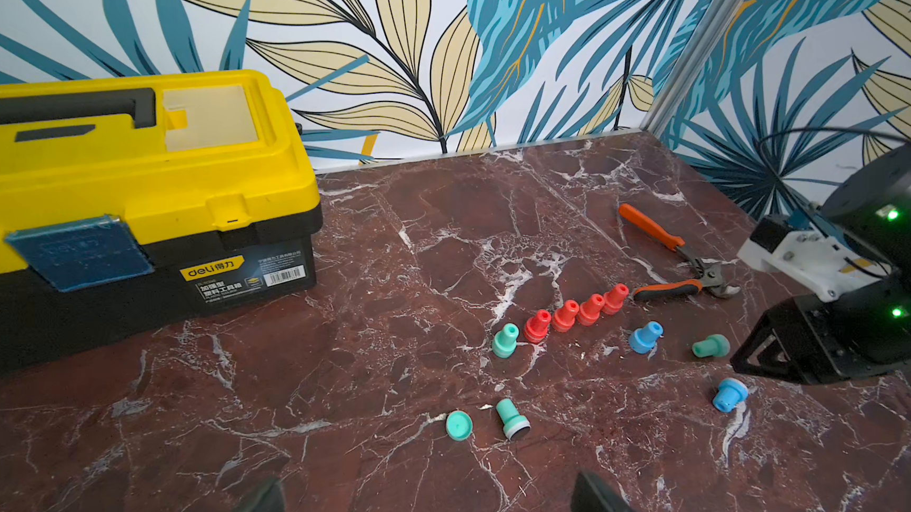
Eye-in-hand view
How far apart sideways are the gripper tips and the yellow toolbox at (x=123, y=208), and in what direction (inches)?
=> left 9.1
What up/down adjustment of the end effector, in its own frame, centers it on the yellow toolbox at (x=123, y=208) (inches)?
=> up 0.7
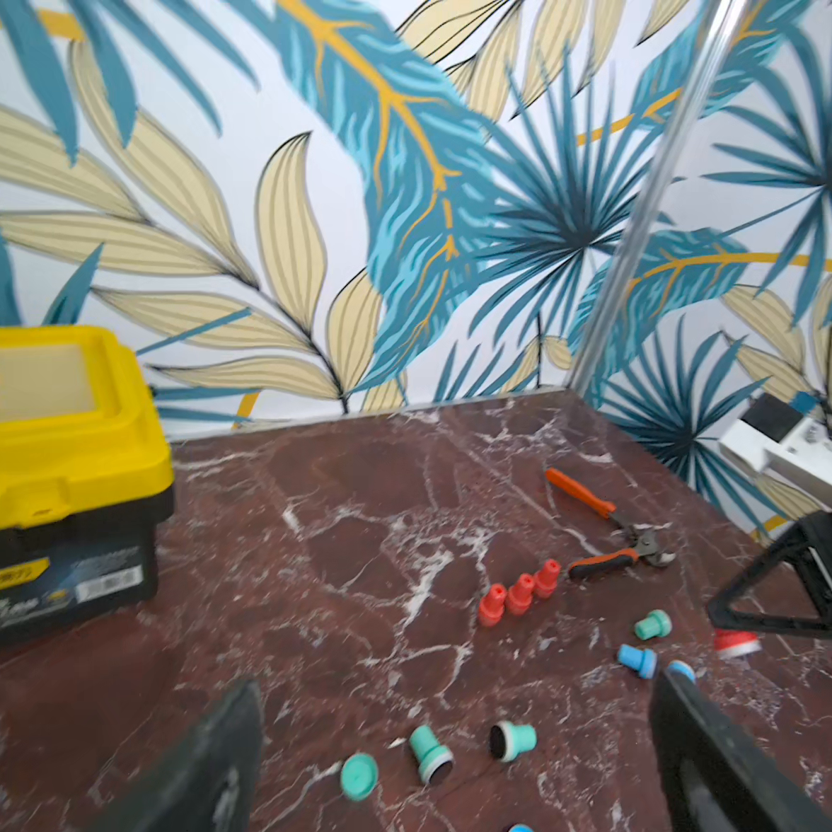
How far apart sideways are the gripper tips and the teal cap at (x=357, y=770), and in what direction (inches)?
=> left 3.0
What up/down adjustment of the end effector, in its own frame, centers it on the teal cap at (x=357, y=770) (inches)?
=> down 11.5
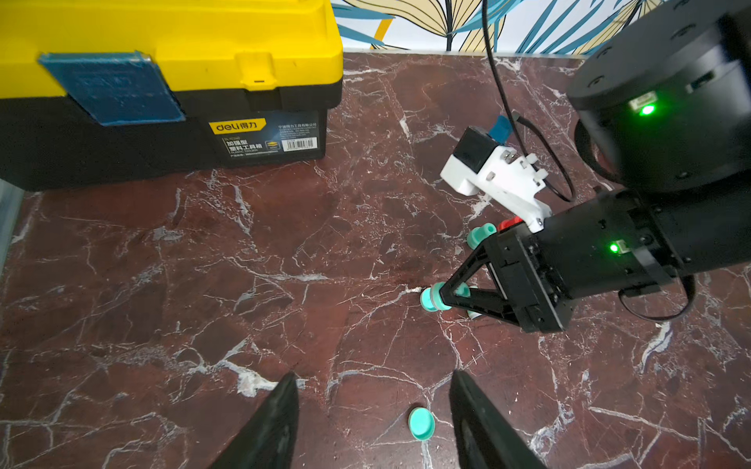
How far apart sideways are the gripper tips and the teal cap at (x=421, y=417), and in what direction (inches)?
=> right 1.9
What up/down adjustment of the end effector, in its own frame, centers it on the teal cap at (x=421, y=417) (inches)?
=> down 7.7
